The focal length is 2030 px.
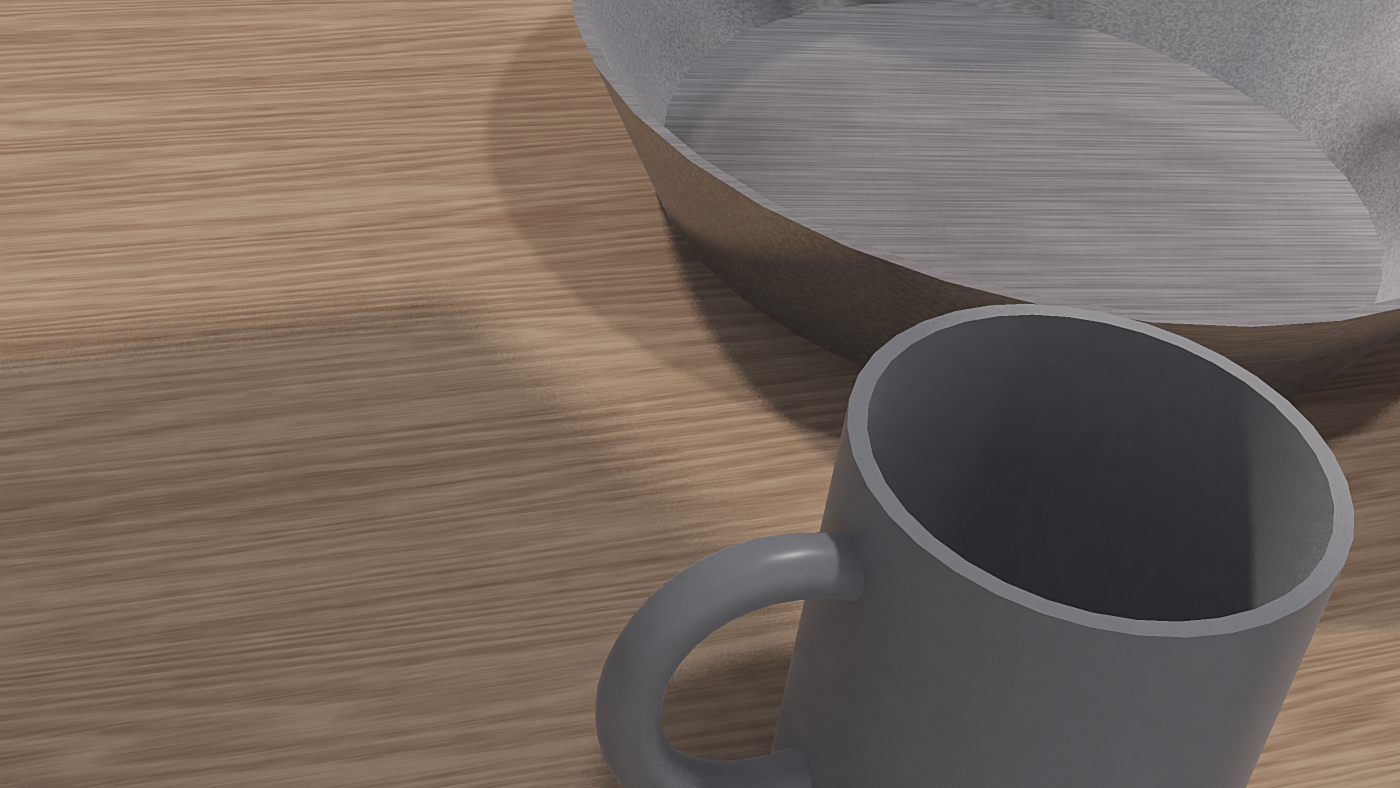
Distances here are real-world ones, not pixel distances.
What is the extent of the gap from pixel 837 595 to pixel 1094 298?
0.205 metres

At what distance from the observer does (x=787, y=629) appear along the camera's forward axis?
38.5cm

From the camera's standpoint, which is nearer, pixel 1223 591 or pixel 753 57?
pixel 1223 591

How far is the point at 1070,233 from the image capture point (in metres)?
0.503

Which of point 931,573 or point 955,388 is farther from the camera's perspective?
point 955,388

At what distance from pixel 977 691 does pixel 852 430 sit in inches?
1.67

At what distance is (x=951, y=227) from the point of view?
1.633 ft

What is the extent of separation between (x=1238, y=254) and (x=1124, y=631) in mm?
253

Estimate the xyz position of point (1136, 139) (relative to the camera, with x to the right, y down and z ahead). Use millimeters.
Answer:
(117, -68, 545)

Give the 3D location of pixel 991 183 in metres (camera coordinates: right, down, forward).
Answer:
(0.074, -0.054, 0.517)

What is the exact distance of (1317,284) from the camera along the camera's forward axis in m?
0.499

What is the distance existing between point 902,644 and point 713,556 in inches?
1.18

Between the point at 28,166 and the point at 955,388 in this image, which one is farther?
the point at 28,166

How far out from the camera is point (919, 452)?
1.119 ft

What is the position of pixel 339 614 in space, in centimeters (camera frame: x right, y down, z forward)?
(-6.6, 4.1, 37.3)

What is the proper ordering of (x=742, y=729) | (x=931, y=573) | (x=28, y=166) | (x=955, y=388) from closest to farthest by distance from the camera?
(x=931, y=573) → (x=955, y=388) → (x=742, y=729) → (x=28, y=166)

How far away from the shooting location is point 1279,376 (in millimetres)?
439

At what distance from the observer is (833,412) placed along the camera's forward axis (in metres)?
0.440

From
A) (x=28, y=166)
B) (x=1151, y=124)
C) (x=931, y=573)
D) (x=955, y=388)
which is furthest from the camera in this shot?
(x=1151, y=124)

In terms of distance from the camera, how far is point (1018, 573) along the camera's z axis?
366 mm

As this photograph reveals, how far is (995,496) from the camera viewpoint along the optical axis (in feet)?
1.164

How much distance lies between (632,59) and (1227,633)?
0.899 ft

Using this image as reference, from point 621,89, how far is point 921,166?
10.3cm
